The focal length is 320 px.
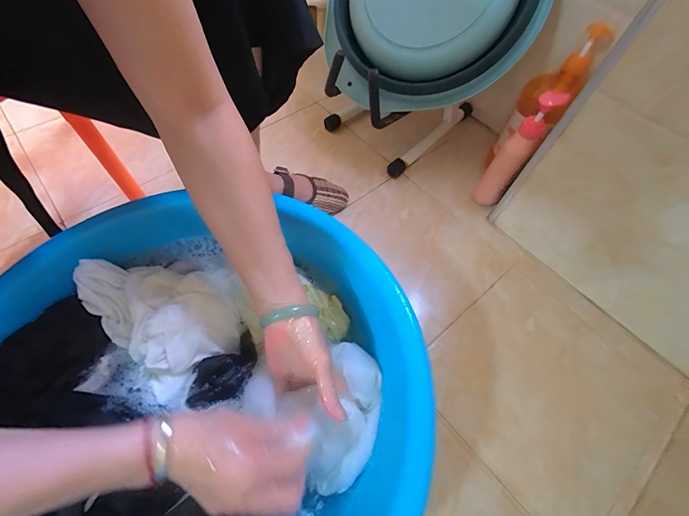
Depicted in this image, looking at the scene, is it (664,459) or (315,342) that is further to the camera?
(664,459)

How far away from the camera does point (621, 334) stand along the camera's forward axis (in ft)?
1.76

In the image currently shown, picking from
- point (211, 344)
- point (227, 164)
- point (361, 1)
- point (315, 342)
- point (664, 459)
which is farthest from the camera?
point (361, 1)

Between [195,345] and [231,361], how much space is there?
4.7cm

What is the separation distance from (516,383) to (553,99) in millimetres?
436

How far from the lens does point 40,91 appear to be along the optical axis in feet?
1.26

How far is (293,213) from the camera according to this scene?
42.6 centimetres

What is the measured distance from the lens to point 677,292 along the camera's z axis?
440mm

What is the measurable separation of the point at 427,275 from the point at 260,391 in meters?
0.34

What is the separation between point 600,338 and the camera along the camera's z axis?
53.5cm

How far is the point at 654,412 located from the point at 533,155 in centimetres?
42.7

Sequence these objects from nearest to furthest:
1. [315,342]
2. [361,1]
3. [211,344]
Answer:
[315,342] < [211,344] < [361,1]

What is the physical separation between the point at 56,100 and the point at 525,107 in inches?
27.98

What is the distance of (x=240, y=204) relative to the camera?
0.31 meters

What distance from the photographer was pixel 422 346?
344 millimetres

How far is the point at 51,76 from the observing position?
38.3cm

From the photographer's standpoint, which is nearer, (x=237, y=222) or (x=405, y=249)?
(x=237, y=222)

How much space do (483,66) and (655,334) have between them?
20.79 inches

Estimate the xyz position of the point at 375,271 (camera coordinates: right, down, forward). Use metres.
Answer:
(0.038, 0.017, 0.391)

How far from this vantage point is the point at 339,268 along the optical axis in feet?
1.41

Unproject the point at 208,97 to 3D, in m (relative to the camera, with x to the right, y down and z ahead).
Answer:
(-0.114, -0.135, 0.270)

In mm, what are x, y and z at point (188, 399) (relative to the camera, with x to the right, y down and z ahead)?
(-183, 166, 378)
